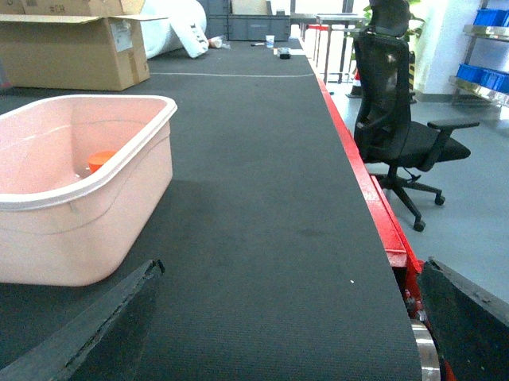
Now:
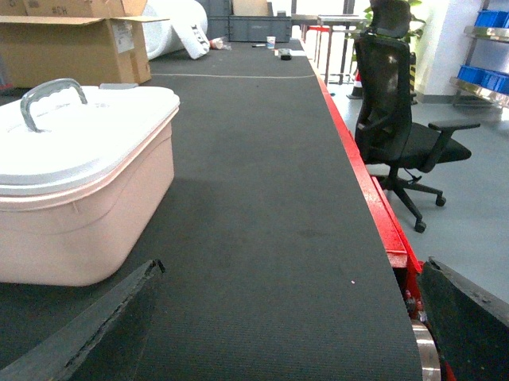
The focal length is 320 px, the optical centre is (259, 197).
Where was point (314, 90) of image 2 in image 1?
[313, 89]
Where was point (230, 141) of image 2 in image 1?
[229, 140]
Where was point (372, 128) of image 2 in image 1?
[371, 127]
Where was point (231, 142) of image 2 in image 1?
[229, 141]
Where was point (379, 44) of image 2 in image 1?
[378, 42]
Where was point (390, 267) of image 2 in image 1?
[390, 267]
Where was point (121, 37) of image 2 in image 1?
[119, 36]
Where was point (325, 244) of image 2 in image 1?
[324, 244]
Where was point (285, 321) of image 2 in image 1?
[284, 321]
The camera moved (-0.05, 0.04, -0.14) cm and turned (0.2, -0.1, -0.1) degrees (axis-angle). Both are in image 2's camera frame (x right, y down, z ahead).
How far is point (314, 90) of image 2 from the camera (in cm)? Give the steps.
In image 1: (313, 89)
Lens distortion: small
Without the rotation = (313, 89) rotated by (-0.2, 0.1, 0.1) degrees = (314, 90)
Parallax in x = 314 - 314 = 0 px, too small to triangulate
Estimated depth ≈ 122.8 cm
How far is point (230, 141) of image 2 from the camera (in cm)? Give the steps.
In image 1: (229, 140)
Lens distortion: small
Without the rotation = (229, 140) rotated by (-0.2, 0.1, 0.1) degrees = (230, 141)
Parallax in x = 230 - 230 = 0 px, too small to triangulate
Estimated depth ≈ 77.6 cm
